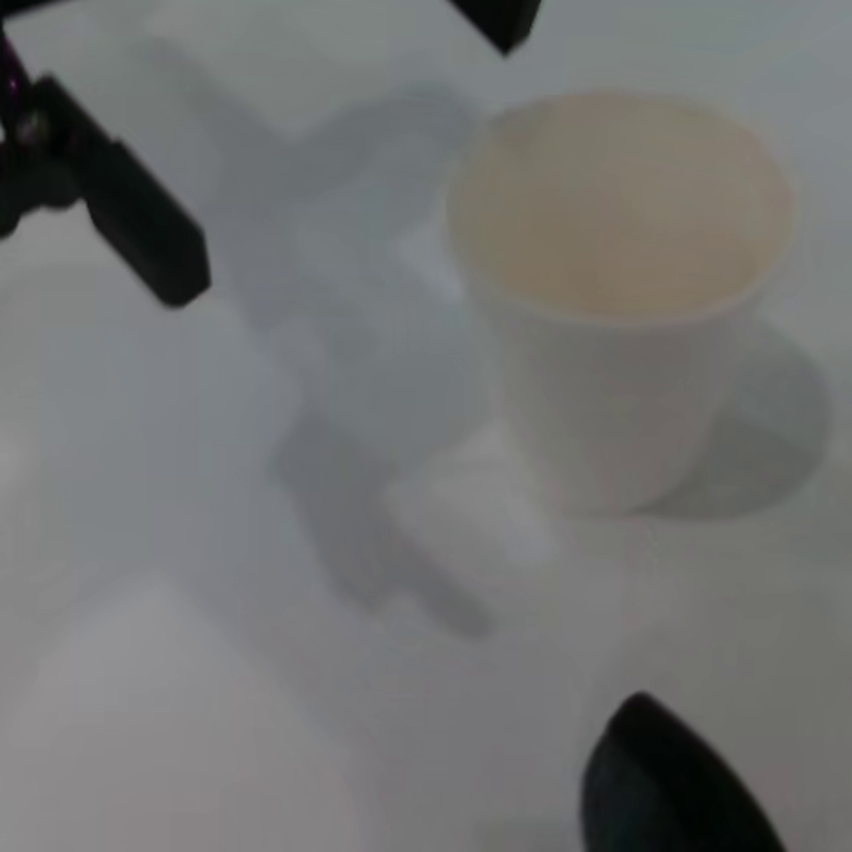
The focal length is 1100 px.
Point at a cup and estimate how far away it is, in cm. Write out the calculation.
Position in the image: (552, 213)
Opposite edges: (584, 95), (694, 461)
Size in pixels = sqrt((694 - 584)^2 + (461 - 95)^2) = 382 px
Actual size ≈ 9.5 cm
Depth = focal length * actual size / size in pixels = 1100 * 9.5 / 382 = 27.4 cm
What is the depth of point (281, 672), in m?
0.27
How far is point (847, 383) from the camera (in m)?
0.30
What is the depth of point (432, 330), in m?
0.33
